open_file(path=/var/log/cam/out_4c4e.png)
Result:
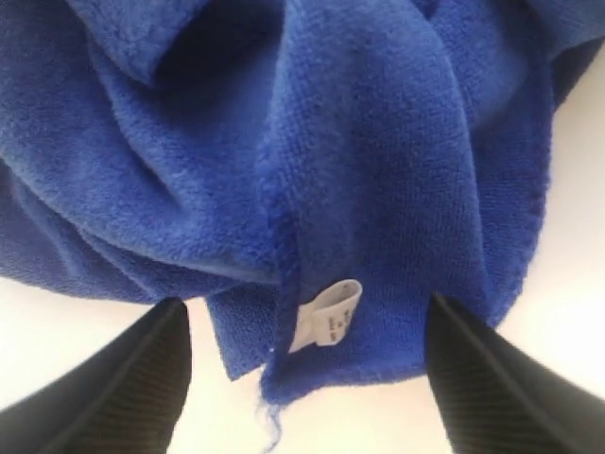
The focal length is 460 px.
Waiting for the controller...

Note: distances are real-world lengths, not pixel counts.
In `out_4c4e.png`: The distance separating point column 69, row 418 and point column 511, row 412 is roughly three inches.
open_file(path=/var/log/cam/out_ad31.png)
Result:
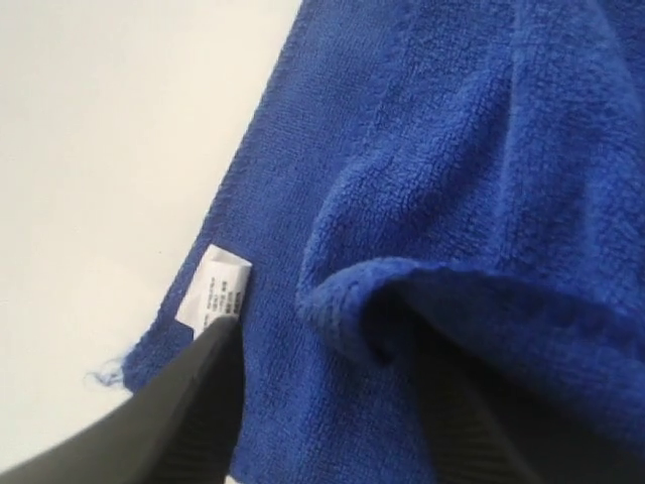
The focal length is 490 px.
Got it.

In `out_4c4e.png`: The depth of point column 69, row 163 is five inches.
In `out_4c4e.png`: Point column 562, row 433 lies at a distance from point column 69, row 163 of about four inches.
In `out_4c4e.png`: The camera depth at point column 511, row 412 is three inches.
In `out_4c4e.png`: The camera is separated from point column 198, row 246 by four inches.
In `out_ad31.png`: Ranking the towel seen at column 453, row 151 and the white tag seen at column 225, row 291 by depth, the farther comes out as the white tag.
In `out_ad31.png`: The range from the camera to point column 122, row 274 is seven inches.
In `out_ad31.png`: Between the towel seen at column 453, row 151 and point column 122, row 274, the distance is five inches.
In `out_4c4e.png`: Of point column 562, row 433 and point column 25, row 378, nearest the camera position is point column 562, row 433.
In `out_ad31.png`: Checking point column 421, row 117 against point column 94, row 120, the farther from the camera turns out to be point column 94, row 120.
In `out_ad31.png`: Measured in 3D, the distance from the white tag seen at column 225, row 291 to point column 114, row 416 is three inches.
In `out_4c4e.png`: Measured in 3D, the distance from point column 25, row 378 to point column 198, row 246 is five inches.
